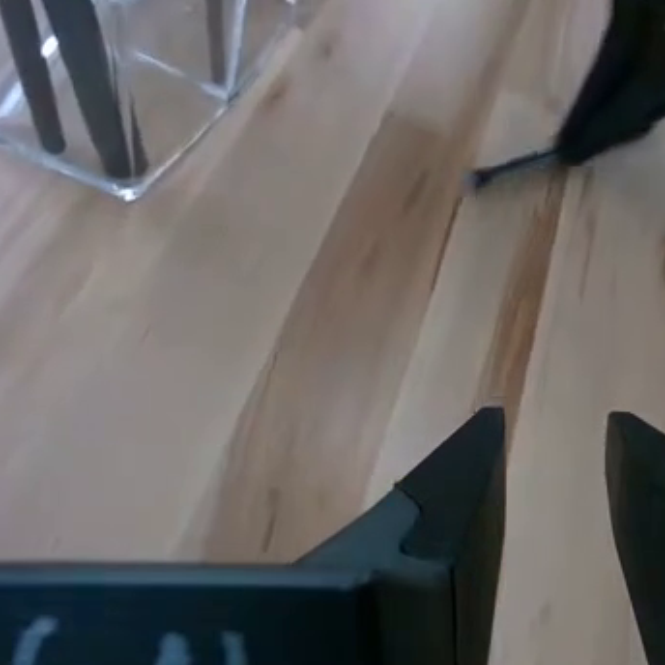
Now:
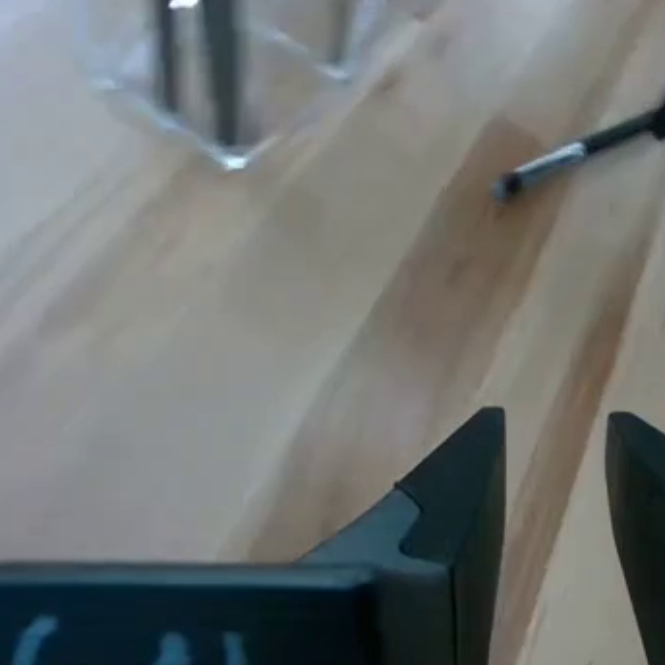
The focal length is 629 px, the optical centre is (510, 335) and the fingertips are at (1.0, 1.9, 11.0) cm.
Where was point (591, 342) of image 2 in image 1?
[510, 320]
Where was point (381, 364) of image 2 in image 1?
[304, 368]
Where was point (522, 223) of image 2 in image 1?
[430, 212]
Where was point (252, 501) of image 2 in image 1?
[196, 507]
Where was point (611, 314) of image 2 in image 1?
[527, 289]
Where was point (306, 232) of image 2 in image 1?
[214, 250]
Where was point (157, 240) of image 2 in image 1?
[61, 280]
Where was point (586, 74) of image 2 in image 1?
[478, 58]
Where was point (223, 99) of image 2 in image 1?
[104, 133]
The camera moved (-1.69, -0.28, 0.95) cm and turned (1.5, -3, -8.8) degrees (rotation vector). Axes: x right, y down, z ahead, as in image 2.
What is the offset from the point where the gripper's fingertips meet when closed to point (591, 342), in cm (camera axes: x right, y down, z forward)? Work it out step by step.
In image 1: (510, 320)
Lens distortion: small
Corrected for the turn = (510, 320) rotated by (-1.5, 3, 8.8) degrees = (544, 339)
Disparity in x = 544 − 591 = -47 px
Pixels from centre = 544 − 510 = 34 px
Depth = (focal length × move right − pixels from centre × move ahead) / disparity = (629 × (-1.69) − 34 × 0.95) / (-47) = (-1063.01 − 32.3) / (-47) = -1095.31 / (-47) = 23.3 cm
Right of the camera = (x − centre x) × depth / focal length = (591 − 510) × 23.3 / 629 = 3.0 cm
Down from the camera = (y − centre y) × depth / focal length = (342 − 335) × 23.3 / 629 = 0.3 cm
From the fingertips = (right, down, depth) − fingertips = (3.0, 0.3, 23.3) − (1.0, 1.9, 11.0) = (2.0, -1.6, 12.3) cm
Is that point where the fingertips would close? no
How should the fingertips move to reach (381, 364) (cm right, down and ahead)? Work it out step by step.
In image 1: (304, 368)
Lens distortion: small
Corrected for the turn = (304, 368) rotated by (-1.5, 3, 8.8) degrees = (336, 355)
Disparity in x = 336 − 381 = -45 px
Pixels from centre = 336 − 510 = -174 px
Depth = (focal length × move right − pixels from centre × move ahead) / disparity = (629 × (-1.69) − (-174) × 0.95) / (-45) = (-1063.01 − (-165.3)) / (-45) = -897.71 / (-45) = 19.9 cm
Right of the camera = (x − centre x) × depth / focal length = (381 − 510) × 19.9 / 629 = -4.1 cm
Down from the camera = (y − centre y) × depth / focal length = (364 − 335) × 19.9 / 629 = 0.9 cm
From the fingertips = (right, down, depth) − fingertips = (-4.1, 0.9, 19.9) − (1.0, 1.9, 11.0) = (-5.1, -1.0, 8.9) cm
Is that point where the fingertips would close? no
